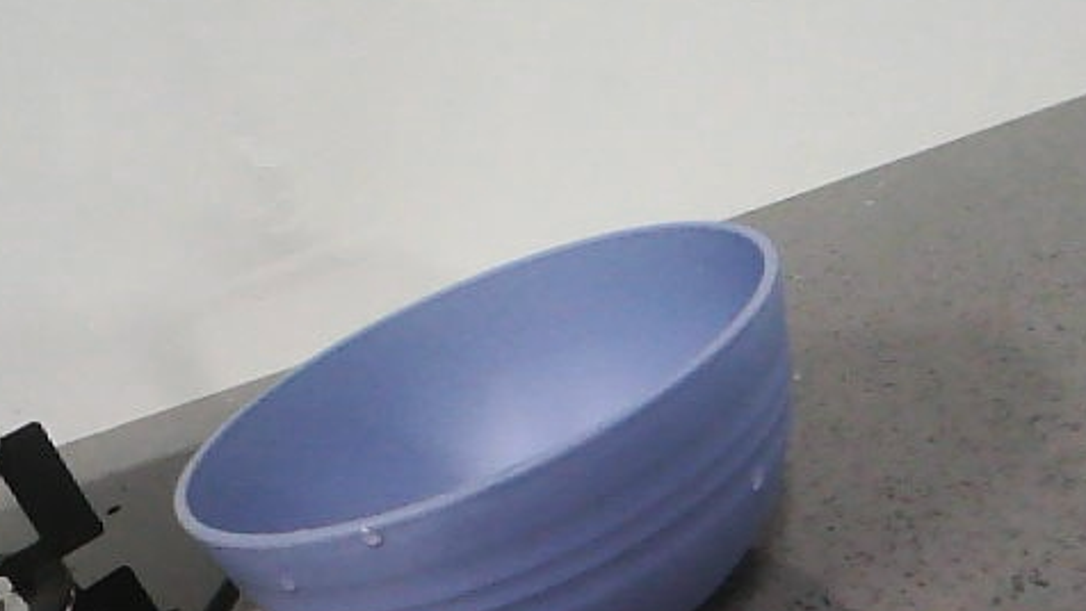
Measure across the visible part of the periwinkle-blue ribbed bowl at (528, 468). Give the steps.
Actual span ≈ 12.2 cm
Edges: (229, 576), (789, 380)
Apparent span = sqrt((789 - 229)^2 + (576 - 380)^2) = 593 px
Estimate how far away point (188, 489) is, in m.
0.257
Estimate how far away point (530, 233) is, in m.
0.578
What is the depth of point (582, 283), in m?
0.326
